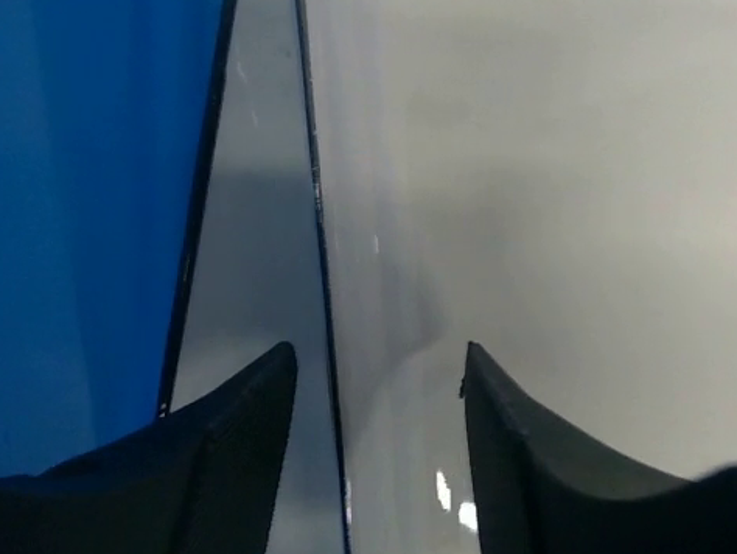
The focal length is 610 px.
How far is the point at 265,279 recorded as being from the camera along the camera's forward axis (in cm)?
15.4

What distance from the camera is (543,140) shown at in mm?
145

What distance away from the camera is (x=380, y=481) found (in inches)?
6.48

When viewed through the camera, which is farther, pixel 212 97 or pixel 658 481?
pixel 212 97

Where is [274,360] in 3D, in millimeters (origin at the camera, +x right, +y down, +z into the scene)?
(-19, 17, 128)

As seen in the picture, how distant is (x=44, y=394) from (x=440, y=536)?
113 mm

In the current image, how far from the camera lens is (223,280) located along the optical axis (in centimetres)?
15.6

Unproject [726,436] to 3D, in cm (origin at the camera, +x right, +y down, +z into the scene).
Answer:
(9.5, 4.2, 15.4)

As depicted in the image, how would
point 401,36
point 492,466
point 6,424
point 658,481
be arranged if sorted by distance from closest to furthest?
point 658,481
point 492,466
point 401,36
point 6,424

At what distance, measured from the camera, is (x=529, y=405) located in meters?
0.101

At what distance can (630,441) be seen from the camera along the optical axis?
0.154 metres

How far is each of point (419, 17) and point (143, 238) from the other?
0.286 ft

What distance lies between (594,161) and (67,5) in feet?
0.427

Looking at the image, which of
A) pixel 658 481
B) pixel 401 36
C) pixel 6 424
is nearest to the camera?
pixel 658 481

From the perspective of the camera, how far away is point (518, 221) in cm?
14.8

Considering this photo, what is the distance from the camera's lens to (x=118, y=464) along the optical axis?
0.251 ft

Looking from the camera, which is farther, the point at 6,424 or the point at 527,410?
the point at 6,424

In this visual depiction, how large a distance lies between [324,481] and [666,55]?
13.9cm

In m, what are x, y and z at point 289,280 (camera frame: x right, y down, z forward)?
(-0.019, 0.001, 0.154)

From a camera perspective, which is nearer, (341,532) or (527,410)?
(527,410)

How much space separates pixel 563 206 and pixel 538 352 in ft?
0.120

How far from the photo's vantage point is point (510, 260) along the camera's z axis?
149mm

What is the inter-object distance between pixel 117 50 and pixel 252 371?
8.7 cm
